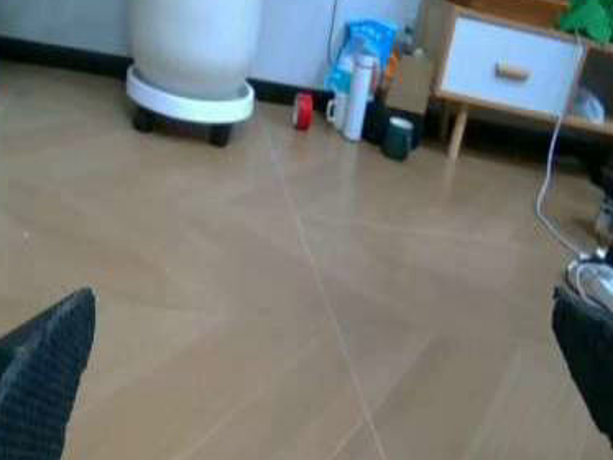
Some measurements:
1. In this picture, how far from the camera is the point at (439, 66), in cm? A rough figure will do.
183 centimeters or so.
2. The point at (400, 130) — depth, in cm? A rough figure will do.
That's 178 centimeters.
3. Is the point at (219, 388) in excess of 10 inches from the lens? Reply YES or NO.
YES
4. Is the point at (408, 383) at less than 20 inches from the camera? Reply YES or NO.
NO
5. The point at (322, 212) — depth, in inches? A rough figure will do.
The camera is 53 inches from the point at (322, 212).
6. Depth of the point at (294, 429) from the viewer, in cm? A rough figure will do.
75 centimeters, roughly.
